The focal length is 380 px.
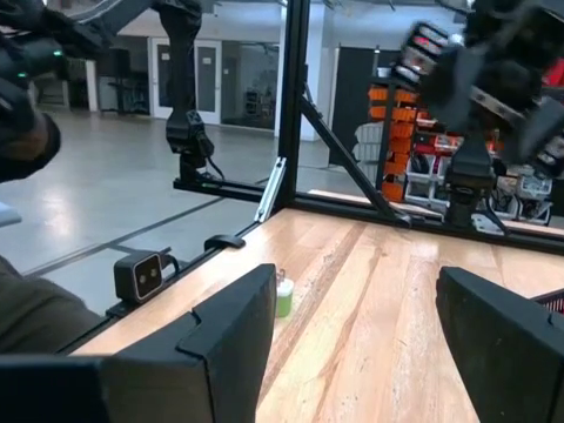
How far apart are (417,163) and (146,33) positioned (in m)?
3.96

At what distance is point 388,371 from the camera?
0.36 metres

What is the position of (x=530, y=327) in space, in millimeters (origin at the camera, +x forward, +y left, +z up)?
(63, -44, -21)

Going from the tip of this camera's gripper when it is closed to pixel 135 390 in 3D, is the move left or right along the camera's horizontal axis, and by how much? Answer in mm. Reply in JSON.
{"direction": "left", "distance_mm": 36}

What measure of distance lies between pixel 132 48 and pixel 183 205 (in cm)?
267.0

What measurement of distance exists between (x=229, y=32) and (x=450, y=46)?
510.1 cm

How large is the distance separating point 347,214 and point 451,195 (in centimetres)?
21.5

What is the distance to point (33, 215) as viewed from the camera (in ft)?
9.93

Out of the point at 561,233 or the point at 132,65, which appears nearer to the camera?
the point at 561,233

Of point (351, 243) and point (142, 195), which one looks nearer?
point (351, 243)

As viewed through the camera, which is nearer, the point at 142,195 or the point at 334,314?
the point at 334,314

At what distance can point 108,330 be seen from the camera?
404 mm

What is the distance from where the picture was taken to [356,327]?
0.43m

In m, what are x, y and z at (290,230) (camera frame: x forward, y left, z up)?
(0.717, -0.018, -0.037)

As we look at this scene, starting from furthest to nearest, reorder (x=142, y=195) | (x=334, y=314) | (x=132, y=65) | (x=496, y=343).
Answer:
1. (x=132, y=65)
2. (x=142, y=195)
3. (x=334, y=314)
4. (x=496, y=343)

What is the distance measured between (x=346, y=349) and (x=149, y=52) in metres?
5.25

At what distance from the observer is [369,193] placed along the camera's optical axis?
2.584 ft

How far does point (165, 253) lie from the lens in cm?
49.5

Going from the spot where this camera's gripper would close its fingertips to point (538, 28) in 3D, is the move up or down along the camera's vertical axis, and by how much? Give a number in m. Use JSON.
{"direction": "up", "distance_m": 0.163}

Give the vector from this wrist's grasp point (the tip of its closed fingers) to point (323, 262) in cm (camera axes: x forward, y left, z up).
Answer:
(48.0, -4.5, -6.0)

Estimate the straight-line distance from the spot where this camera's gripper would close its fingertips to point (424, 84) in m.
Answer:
0.26

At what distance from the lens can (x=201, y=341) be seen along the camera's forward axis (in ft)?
0.21

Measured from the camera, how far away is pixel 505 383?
0.07 meters

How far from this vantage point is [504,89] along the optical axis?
30.5cm

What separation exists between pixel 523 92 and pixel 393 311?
286mm

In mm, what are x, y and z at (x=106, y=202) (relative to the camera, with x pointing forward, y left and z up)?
(3394, 1494, 75)

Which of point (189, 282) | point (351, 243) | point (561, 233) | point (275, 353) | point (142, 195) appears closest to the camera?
point (275, 353)
